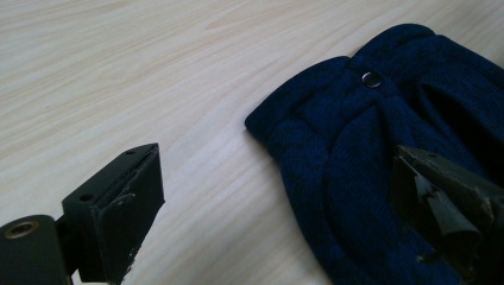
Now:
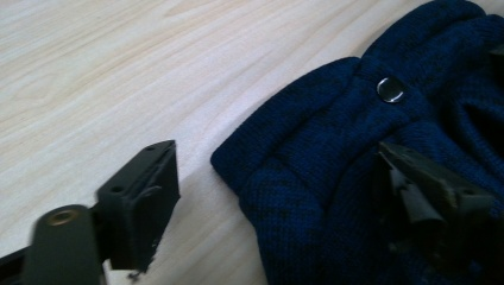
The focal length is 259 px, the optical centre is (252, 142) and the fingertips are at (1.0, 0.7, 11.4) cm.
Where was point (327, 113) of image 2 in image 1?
[327, 88]
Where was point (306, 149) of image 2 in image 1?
[314, 108]
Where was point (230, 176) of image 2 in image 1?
[260, 129]
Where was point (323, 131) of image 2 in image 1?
[325, 98]
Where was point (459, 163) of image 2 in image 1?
[418, 124]
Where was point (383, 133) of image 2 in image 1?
[367, 105]
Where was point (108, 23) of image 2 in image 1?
[165, 31]
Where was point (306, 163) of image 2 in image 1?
[314, 116]
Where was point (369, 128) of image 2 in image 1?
[357, 101]
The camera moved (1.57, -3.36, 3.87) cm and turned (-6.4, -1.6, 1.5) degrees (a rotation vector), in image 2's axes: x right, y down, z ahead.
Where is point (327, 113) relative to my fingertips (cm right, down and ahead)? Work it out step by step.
Match in image 1: (327, 88)
Lens distortion: small
Without the rotation = (327, 88) rotated by (6.4, 1.6, -1.5) degrees = (335, 54)
Shift in y = 54 − 113 = -59 px
Pixels from centre = 54 − 142 = -88 px
Depth = (focal length × move down − pixels from centre × move ahead) ÷ shift = (259 × (-3.36) − (-88) × 3.87) ÷ (-59) = (-870.24 − (-340.56)) ÷ (-59) = -529.68 ÷ (-59) = 9.0 cm
Right of the camera = (x − centre x) × depth ÷ focal length = (327 − 252) × 9.0 ÷ 259 = 2.6 cm
Down from the camera = (y − centre y) × depth ÷ focal length = (113 − 142) × 9.0 ÷ 259 = -1.0 cm
From the fingertips = (right, down, depth) − fingertips = (2.6, -1.0, 9.0) − (1.0, 0.7, 11.4) = (1.6, -1.7, -2.4) cm
Between the fingers? no
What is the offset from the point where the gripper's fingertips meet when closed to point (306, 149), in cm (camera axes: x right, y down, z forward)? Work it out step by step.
Match in image 1: (314, 108)
Lens distortion: small
Without the rotation = (314, 108) rotated by (6.4, 1.6, -1.5) degrees = (322, 76)
Shift in y = 76 − 149 = -73 px
Pixels from centre = 76 − 142 = -66 px
Depth = (focal length × move down − pixels from centre × move ahead) ÷ shift = (259 × (-3.36) − (-66) × 3.87) ÷ (-73) = (-870.24 − (-255.42)) ÷ (-73) = -614.82 ÷ (-73) = 8.4 cm
Right of the camera = (x − centre x) × depth ÷ focal length = (306 − 252) × 8.4 ÷ 259 = 1.8 cm
Down from the camera = (y − centre y) × depth ÷ focal length = (149 − 142) × 8.4 ÷ 259 = 0.2 cm
From the fingertips = (right, down, depth) − fingertips = (1.8, 0.2, 8.4) − (1.0, 0.7, 11.4) = (0.8, -0.5, -3.0) cm
Between the fingers? maybe
